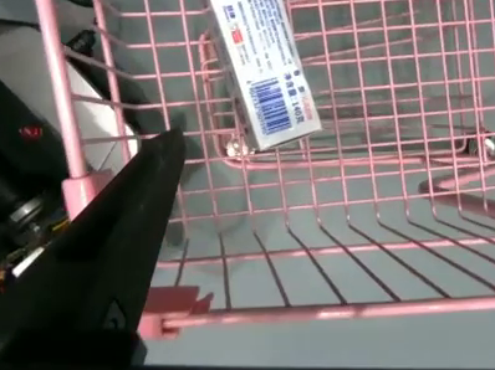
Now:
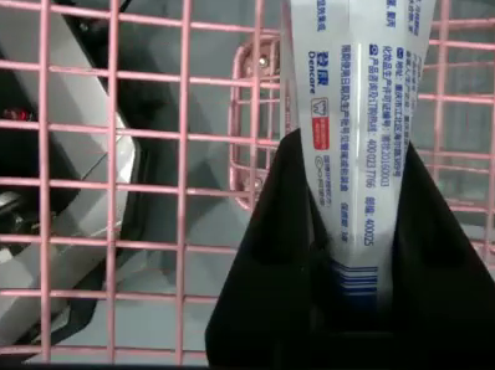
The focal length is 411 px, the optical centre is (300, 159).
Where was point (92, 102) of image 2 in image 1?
[92, 107]
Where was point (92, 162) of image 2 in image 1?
[105, 151]
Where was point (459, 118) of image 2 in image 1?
[387, 64]
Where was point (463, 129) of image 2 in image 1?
[392, 72]
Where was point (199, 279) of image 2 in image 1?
[205, 242]
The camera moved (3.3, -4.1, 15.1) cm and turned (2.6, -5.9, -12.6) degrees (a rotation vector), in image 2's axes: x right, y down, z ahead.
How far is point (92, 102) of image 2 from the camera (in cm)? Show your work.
Match in image 1: (92, 107)
Lens distortion: small
With the camera's turn undone = (92, 107) rotated by (-2.6, 5.9, 12.6) degrees = (157, 90)
Disparity in x = 157 - 92 = 65 px
Pixels from centre = 157 - 300 = -143 px
Depth = (focal length · move right - pixels from centre · move ahead) / disparity = (411 · 3.3 - (-143) · 15.1) / 65 = (1356.3 - (-2159.3)) / 65 = 3515.6 / 65 = 54.1 cm
